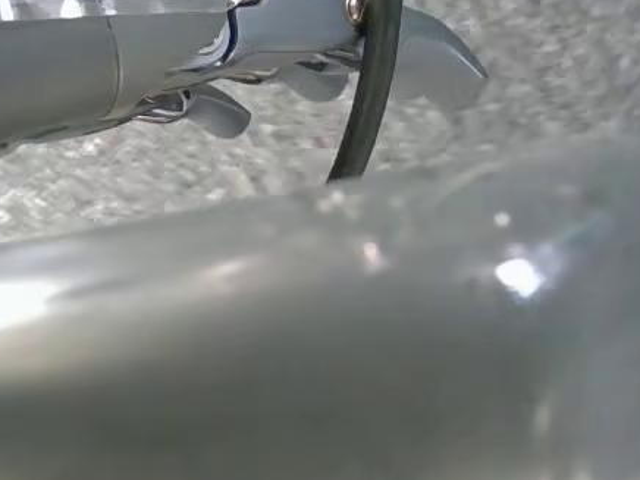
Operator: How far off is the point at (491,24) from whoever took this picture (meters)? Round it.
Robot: About 0.62 m
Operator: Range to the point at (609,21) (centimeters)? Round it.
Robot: About 59 cm
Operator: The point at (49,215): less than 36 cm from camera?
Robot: No
